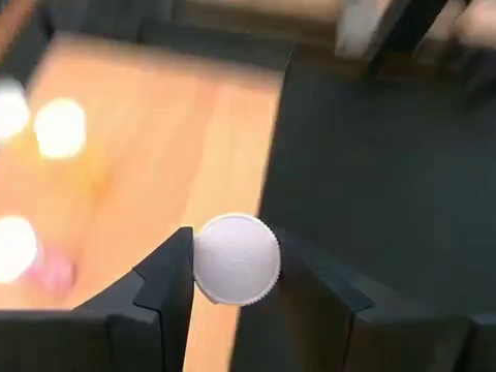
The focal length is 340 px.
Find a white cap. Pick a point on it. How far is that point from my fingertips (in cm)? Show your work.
Where the fingertips would meet: pixel (236, 247), depth ≈ 11.0 cm
White cap: pixel (236, 243), depth ≈ 9.4 cm
Ahead = object depth - fingertip depth = 9.4 - 11.0 = -1.6 cm
Right of the fingertips ≈ -0.1 cm
Down from the fingertips ≈ -0.4 cm
Straight-line distance = √(ahead² + right² + down²) = √((-1.6)² + (-0.1)² + (-0.4)²) = 1.7 cm
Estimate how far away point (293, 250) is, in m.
0.09
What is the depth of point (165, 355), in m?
0.07
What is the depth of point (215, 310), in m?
0.20
